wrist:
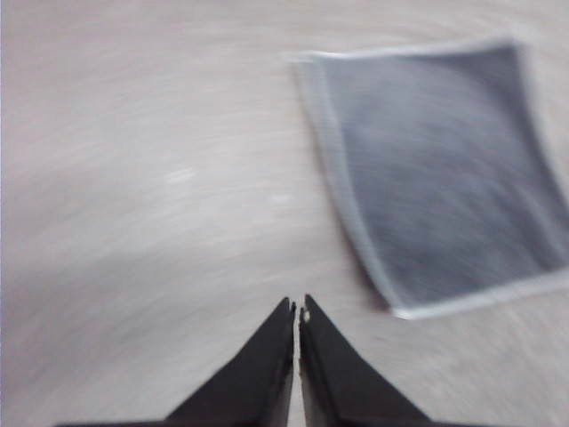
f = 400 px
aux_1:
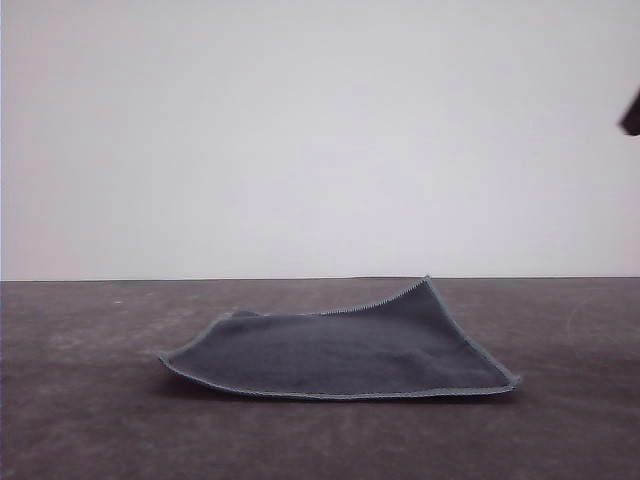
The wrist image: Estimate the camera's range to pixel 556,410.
About 306 mm
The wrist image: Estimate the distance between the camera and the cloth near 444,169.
About 365 mm
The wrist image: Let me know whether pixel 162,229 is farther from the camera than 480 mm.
No
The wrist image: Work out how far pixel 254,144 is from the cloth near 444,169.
About 172 mm
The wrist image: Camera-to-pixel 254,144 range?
About 325 mm
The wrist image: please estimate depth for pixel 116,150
About 293 mm
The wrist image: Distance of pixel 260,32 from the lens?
About 369 mm
